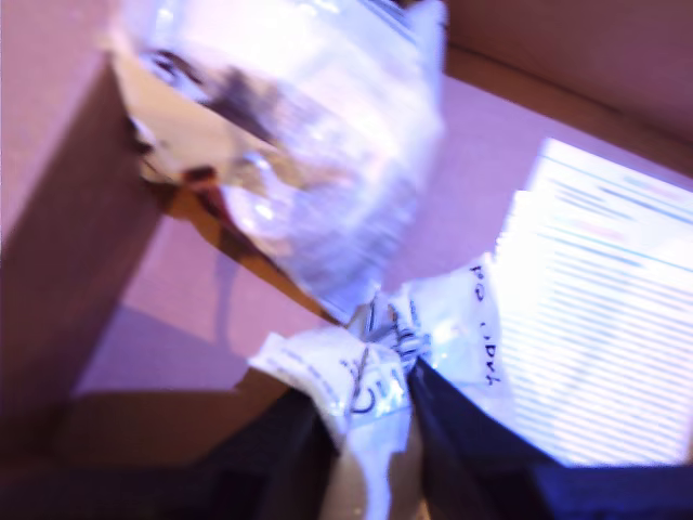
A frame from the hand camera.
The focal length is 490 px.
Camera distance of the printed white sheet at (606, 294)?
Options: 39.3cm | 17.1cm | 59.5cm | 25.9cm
17.1cm
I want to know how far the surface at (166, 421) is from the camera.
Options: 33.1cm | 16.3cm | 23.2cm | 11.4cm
16.3cm
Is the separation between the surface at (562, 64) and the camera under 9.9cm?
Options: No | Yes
No
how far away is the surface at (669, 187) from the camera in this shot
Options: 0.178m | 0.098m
0.178m
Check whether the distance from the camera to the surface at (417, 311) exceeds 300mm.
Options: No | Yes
No
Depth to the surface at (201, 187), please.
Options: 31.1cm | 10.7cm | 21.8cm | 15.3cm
15.3cm
